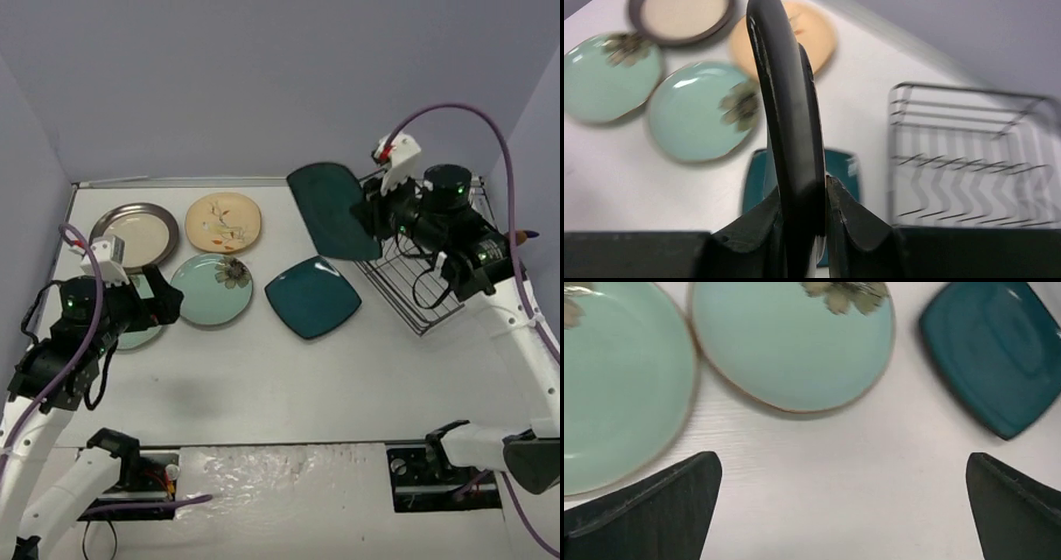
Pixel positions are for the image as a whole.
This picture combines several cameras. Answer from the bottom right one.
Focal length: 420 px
Operator: How far away along the pointing direction is the mint flower plate located at column 794, row 315 from the gripper fingertips?
Robot: About 25.1cm
Operator: What direction, left or right, puts the gripper in line with the mint flower plate located at column 794, row 315?
Robot: Left
